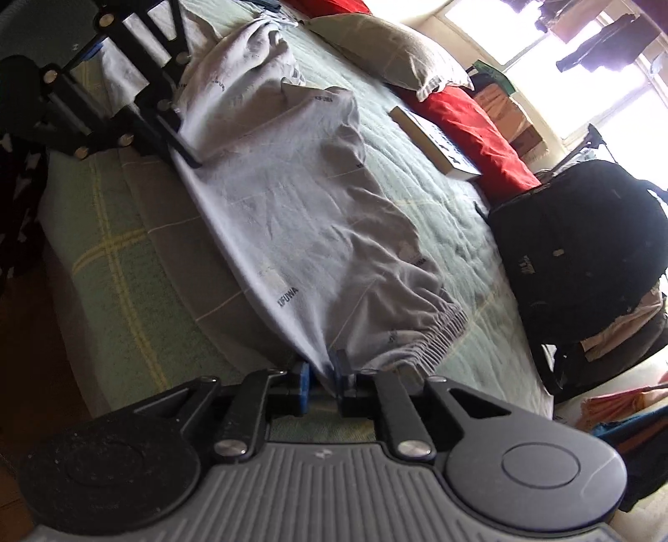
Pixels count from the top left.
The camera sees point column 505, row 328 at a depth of 38.8 cm.
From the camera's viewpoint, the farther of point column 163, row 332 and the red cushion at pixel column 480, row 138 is the red cushion at pixel column 480, row 138.
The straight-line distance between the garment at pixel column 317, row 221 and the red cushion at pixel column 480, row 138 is 80.4 cm.
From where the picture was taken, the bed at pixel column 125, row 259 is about 13.4 cm away.
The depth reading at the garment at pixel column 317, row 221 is 20.1 cm.
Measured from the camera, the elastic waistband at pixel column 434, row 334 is 20.5 cm away.
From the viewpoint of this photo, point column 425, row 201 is 37.7 cm away.
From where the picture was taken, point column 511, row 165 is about 75.3 cm away.
